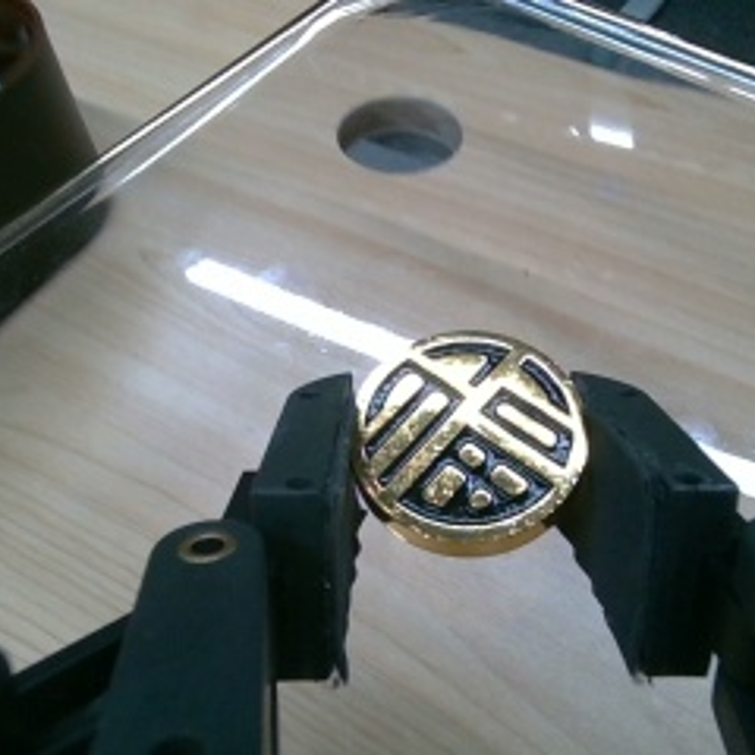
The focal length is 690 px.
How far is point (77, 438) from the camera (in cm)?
19.6
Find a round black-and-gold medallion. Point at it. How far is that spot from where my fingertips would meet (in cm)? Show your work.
Where the fingertips would meet: at (455, 417), depth ≈ 11.2 cm
Round black-and-gold medallion: at (470, 454), depth ≈ 8.9 cm
Forward = object depth - fingertip depth = 8.9 - 11.2 = -2.3 cm
Right of the fingertips ≈ 0.0 cm
Down from the fingertips ≈ 0.4 cm
Total distance = √(forward² + right² + down²) = √((-2.3)² + 0.0² + 0.4²) = 2.3 cm
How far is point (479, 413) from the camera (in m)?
0.091
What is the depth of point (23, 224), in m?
0.210
